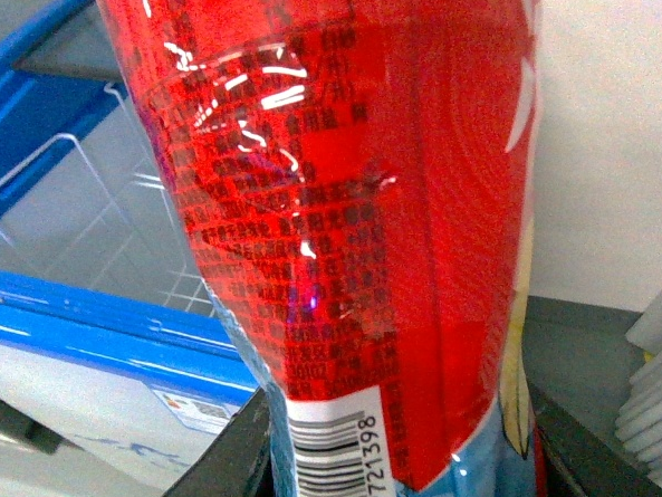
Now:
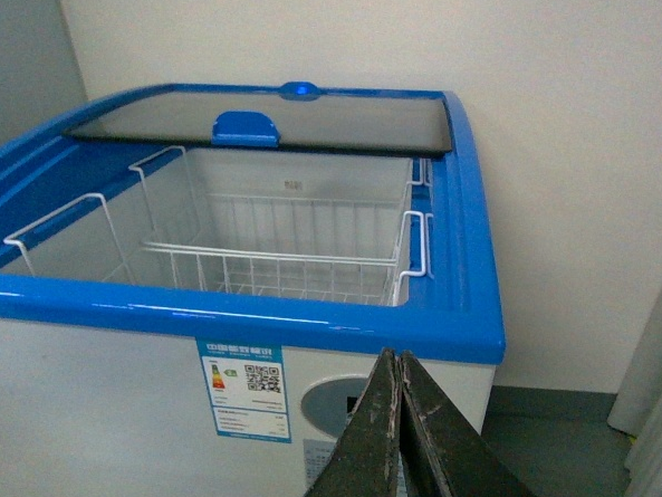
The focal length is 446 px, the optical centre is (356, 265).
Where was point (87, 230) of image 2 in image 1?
[65, 178]
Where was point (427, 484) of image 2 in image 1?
on the gripper
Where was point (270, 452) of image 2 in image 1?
hidden
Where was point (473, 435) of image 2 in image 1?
on the gripper
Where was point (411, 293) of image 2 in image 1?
hidden
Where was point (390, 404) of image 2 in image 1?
on the gripper
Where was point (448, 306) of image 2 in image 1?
hidden
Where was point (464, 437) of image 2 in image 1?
on the gripper
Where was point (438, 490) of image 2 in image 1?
on the gripper
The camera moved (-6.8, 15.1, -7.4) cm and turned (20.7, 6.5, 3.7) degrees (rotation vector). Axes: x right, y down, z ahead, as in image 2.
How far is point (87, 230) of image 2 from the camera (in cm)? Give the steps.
Same point in image 1: (65, 178)
Lens distortion: small
Without the rotation = (65, 178) rotated by (-20.7, -6.5, -3.7) degrees = (-15, 363)
Disparity in y = 363 - 230 = 133 px
Pixels from centre = 363 - 265 = 98 px
Depth = (focal length * move down - pixels from centre * move ahead) / disparity = (446 * 15.1 - 98 * (-7.4)) / 133 = (6734.6 - (-725.2)) / 133 = 7459.8 / 133 = 56.1 cm
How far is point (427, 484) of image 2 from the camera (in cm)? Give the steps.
Same point in image 1: it moves with the camera, so can't triangulate
Estimated depth: about 7.3 cm
